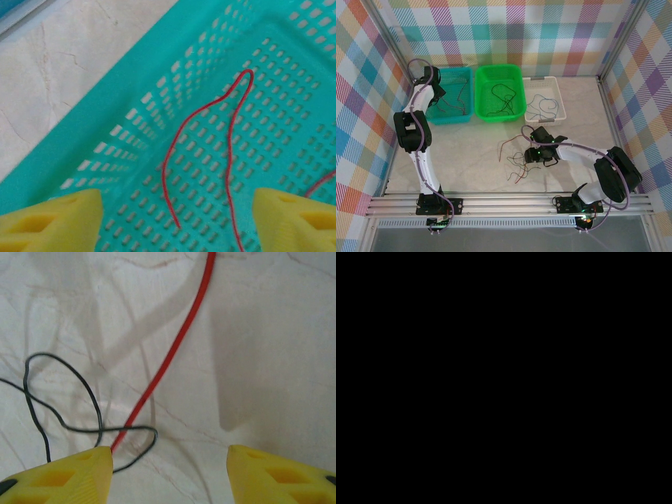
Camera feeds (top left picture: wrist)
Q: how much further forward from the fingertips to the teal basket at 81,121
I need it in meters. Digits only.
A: 0.009
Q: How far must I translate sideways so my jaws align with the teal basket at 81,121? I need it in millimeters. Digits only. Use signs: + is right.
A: -37
